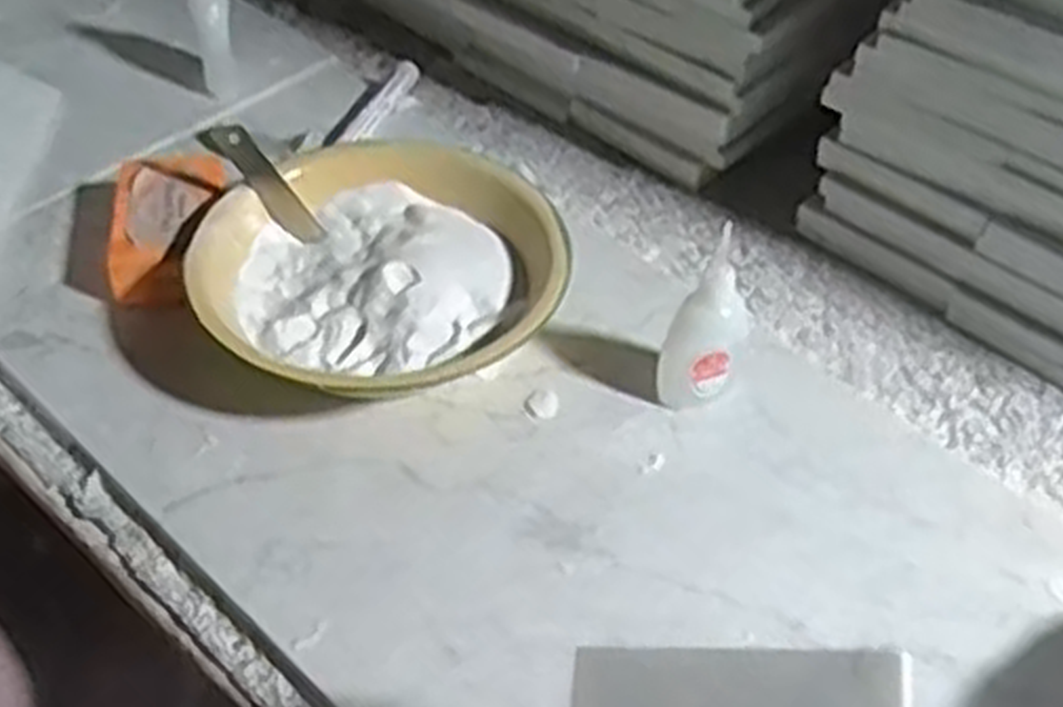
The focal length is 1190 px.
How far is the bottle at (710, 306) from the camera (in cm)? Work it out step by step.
Edge pixels: (731, 225), (658, 402)
Physical size ≈ 9.1 cm
Apparent size = √((731 − 658)² + (402 − 225)²) = 191 px
Depth = focal length × physical size / apparent size = 1190 × 9.1 / 191 = 56.7 cm
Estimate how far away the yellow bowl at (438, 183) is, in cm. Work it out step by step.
Edge pixels: (182, 270), (572, 270)
Physical size ≈ 20.2 cm
Apparent size = 572 − 182 = 390 px
Depth = focal length × physical size / apparent size = 1190 × 20.2 / 390 = 61.6 cm
